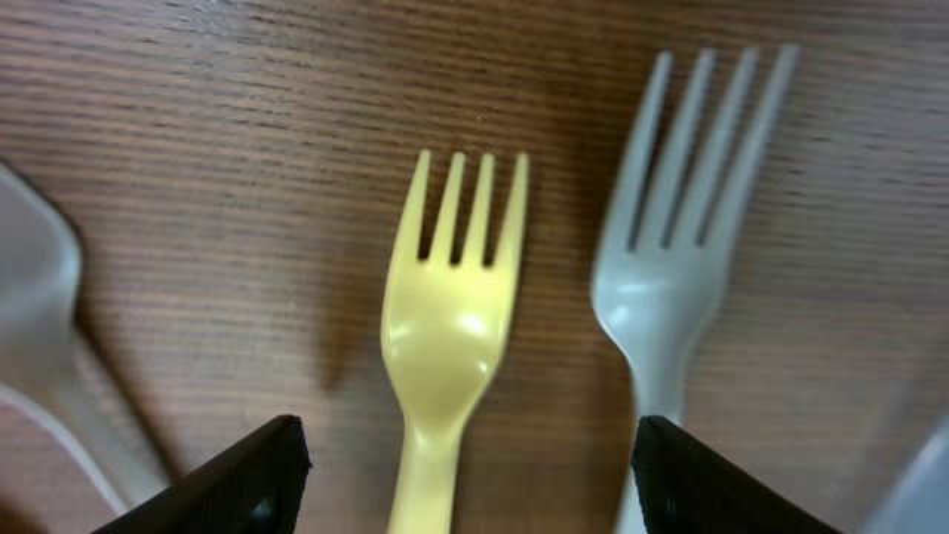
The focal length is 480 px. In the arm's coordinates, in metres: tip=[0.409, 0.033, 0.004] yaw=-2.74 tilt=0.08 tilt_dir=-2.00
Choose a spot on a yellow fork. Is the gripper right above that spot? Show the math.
Yellow fork: at (451, 327)
Spot straight below the gripper: (469, 416)
Offset right in the picture ≈ -0.003 m
Offset up in the picture ≈ 0.020 m
Picture right, in the arm's axes = (cos(yaw), sin(yaw)) = (cos(-2.74), sin(-2.74)) = (-0.920, -0.391)
Picture up, in the arm's axes = (-sin(yaw), cos(yaw)) = (0.391, -0.920)
Move = offset right * picture right + offset up * picture up = -0.003 * (-0.920, -0.391) + 0.020 * (0.391, -0.920) = (0.011, -0.017) m
Target = tip + move = (0.409, 0.033) + (0.011, -0.017) = (0.420, 0.016) m
Length of the move = sqrt(0.011^2 + (-0.017)^2) = 0.02025 m
Lined up (within 0.02 m)? 0.02025 >= 0.02, so no
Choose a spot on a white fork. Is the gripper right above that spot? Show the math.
White fork: at (697, 223)
Spot straight below the gripper: (469, 416)
Offset right in the picture ≈ 0.046 m
Offset up in the picture ≈ 0.039 m
Picture right, in the arm's axes = (cos(yaw), sin(yaw)) = (cos(-2.74), sin(-2.74)) = (-0.920, -0.391)
Picture up, in the arm's axes = (-sin(yaw), cos(yaw)) = (0.391, -0.920)
Move = offset right * picture right + offset up * picture up = 0.046 * (-0.920, -0.391) + 0.039 * (0.391, -0.920) = (-0.027, -0.054) m
Target = tip + move = (0.409, 0.033) + (-0.027, -0.054) = (0.382, -0.021) m
Length of the move = sqrt((-0.027)^2 + (-0.054)^2) = 0.060 m
Lined up (within 0.02 m)? 0.060 >= 0.02, so no
